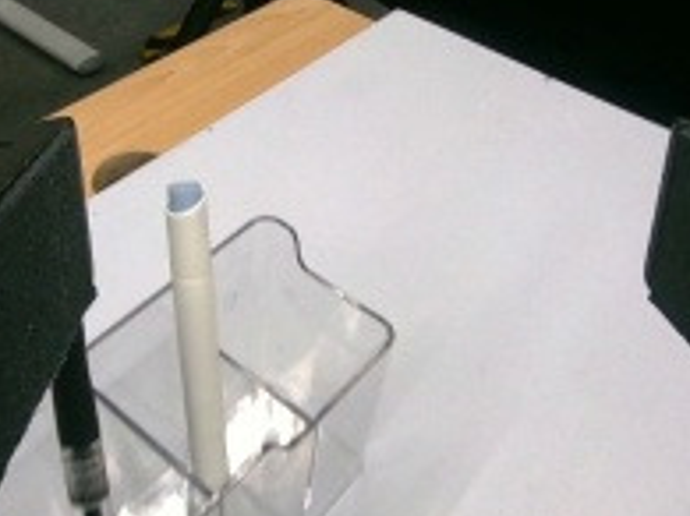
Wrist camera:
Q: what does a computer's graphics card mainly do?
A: it renders the images and video shown on the screen.
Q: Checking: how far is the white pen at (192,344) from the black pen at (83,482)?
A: 53 millimeters
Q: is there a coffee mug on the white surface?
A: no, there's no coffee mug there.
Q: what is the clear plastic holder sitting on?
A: it's sitting on a flat white surface.
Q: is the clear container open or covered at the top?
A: it's open at the top.
